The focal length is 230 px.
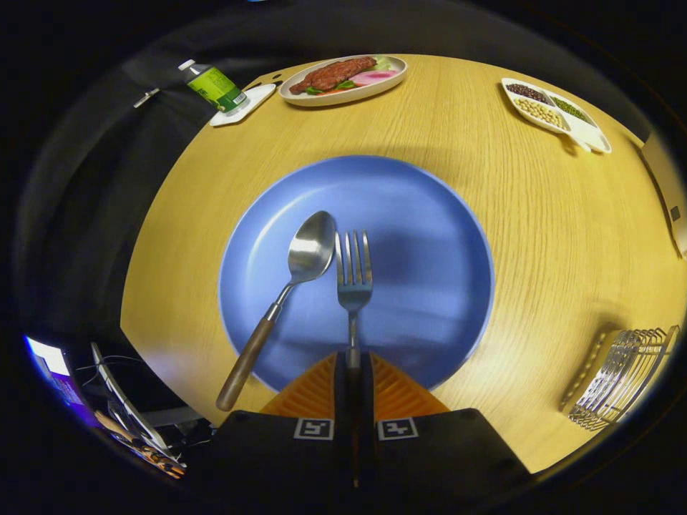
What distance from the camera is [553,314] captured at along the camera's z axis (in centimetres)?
11.9

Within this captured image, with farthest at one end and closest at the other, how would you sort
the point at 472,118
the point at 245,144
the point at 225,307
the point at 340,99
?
the point at 245,144, the point at 340,99, the point at 472,118, the point at 225,307

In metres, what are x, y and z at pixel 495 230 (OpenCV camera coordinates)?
(0.117, -0.025, 0.154)

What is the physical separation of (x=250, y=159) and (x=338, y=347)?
0.908ft

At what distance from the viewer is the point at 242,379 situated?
5.42 inches

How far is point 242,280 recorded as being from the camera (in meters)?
0.188

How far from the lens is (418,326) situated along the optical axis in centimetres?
14.4

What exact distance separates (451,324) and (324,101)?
321 mm

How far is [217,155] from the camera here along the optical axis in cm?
30.7

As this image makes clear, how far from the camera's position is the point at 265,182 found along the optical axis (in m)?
0.243

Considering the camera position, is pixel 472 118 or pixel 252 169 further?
pixel 252 169

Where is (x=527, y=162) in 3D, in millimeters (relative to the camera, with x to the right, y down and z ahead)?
(178, -112, 159)

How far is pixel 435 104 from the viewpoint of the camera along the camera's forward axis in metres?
0.212

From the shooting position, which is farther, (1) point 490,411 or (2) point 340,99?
(2) point 340,99

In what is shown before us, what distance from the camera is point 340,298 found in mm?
165

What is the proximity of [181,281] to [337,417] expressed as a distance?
10.52 inches

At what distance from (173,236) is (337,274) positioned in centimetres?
27.3

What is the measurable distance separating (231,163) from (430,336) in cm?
33.7

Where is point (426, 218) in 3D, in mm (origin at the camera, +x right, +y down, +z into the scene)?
(61, -34, 163)

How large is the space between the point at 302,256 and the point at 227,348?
131mm

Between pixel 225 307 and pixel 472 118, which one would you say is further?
pixel 472 118

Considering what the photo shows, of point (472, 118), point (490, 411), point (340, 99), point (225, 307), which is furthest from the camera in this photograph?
point (340, 99)

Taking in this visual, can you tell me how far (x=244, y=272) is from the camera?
19.0cm
